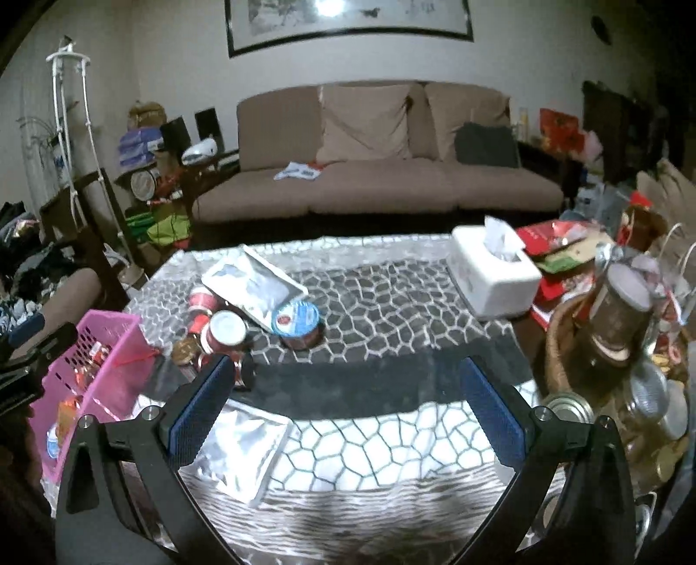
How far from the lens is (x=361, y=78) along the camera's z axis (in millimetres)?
1399

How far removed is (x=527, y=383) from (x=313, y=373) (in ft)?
1.020

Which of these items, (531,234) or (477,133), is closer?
(531,234)

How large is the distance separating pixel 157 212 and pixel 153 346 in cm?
130.2

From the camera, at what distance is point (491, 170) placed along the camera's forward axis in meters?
1.198

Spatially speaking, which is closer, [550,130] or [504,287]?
[504,287]

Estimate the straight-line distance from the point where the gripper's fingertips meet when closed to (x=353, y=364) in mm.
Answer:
255

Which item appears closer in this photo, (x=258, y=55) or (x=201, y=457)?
(x=201, y=457)

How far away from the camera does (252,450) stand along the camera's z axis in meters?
0.266

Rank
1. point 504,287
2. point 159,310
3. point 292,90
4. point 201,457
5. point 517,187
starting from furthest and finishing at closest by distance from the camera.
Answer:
point 292,90
point 517,187
point 159,310
point 504,287
point 201,457

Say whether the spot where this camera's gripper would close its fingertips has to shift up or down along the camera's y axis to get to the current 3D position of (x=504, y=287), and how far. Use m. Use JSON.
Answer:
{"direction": "up", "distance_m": 0.025}

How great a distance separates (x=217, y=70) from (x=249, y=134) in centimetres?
66.1

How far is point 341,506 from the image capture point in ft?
0.685

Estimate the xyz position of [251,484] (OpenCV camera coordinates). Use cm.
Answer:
(-10.7, 23.4, 22.7)

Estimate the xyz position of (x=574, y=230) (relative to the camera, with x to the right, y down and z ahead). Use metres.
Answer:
(0.452, -0.098, 0.383)

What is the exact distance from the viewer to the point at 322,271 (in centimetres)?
56.6

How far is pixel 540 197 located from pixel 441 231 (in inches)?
21.67

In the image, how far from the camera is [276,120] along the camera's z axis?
141.5 cm

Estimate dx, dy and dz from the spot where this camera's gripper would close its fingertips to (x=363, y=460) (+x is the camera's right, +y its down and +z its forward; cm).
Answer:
(1.9, 16.7, 12.5)

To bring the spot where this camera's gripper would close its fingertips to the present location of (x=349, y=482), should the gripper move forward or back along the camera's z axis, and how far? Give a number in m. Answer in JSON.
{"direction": "forward", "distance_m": 0.104}

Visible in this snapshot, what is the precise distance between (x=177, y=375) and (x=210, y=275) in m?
0.189

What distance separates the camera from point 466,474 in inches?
8.61

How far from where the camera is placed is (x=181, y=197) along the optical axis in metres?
1.250

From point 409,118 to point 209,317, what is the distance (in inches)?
58.40

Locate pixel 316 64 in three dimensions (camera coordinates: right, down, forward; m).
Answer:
(-0.197, -1.424, 1.347)

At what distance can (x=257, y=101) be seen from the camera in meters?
1.392

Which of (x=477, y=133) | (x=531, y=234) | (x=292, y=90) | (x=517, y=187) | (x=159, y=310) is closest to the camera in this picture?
(x=531, y=234)
